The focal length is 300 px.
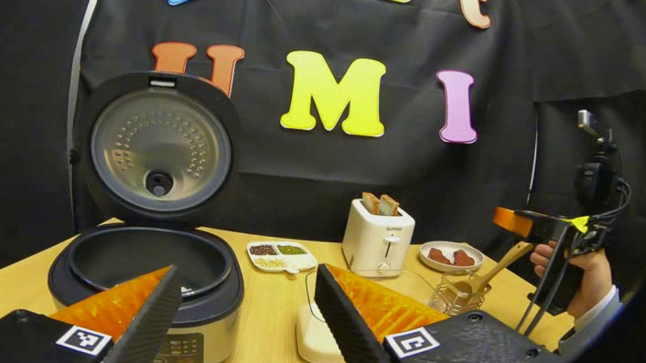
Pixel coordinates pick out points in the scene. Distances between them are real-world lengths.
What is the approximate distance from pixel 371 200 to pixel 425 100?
48.6 cm

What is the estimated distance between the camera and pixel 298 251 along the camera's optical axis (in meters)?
0.733

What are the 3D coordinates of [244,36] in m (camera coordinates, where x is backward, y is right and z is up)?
(-0.792, -0.232, 0.521)

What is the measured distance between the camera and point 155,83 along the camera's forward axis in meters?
0.287

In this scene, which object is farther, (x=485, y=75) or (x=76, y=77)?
(x=485, y=75)

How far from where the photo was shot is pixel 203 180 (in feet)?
1.290

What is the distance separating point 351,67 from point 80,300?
0.925 m

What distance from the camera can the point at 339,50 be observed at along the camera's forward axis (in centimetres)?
84.7

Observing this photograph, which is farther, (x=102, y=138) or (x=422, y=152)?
(x=422, y=152)

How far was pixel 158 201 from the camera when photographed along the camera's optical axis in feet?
1.227

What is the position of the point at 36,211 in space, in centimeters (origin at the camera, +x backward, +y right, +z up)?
(-59.9, -90.0, -16.1)

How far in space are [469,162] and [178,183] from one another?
938 millimetres

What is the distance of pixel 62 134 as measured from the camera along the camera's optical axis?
2.206ft

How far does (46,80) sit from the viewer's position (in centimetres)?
53.8

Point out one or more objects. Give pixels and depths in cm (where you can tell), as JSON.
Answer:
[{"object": "divided dish", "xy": [281, 255], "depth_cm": 69.7}, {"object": "holder", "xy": [455, 294]}, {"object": "white rice box", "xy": [317, 344], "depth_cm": 34.6}, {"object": "white toaster", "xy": [377, 237], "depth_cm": 59.7}, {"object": "rice cooker", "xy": [207, 305], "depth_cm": 24.9}, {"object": "spoon", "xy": [491, 266]}]

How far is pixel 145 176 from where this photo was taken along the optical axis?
1.182ft

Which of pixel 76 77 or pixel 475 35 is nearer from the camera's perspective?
pixel 76 77

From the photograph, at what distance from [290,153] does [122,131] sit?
58.9cm
